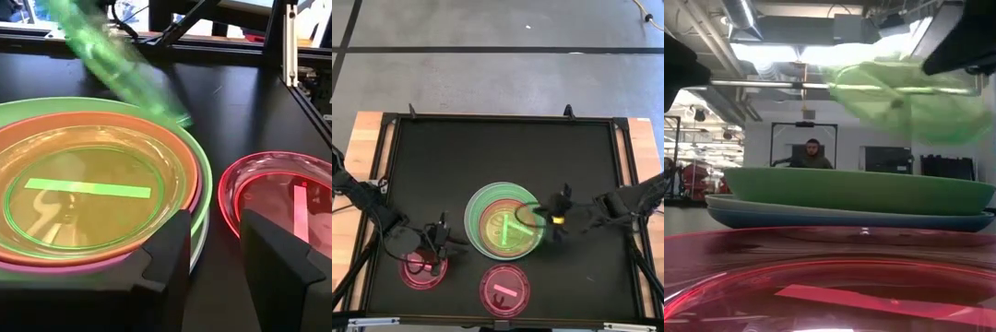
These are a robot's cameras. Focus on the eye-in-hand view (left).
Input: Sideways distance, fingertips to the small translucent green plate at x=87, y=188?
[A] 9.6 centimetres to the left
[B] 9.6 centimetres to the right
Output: A
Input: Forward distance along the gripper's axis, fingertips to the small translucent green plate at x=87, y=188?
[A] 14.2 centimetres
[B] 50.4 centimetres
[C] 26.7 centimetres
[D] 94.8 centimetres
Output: A
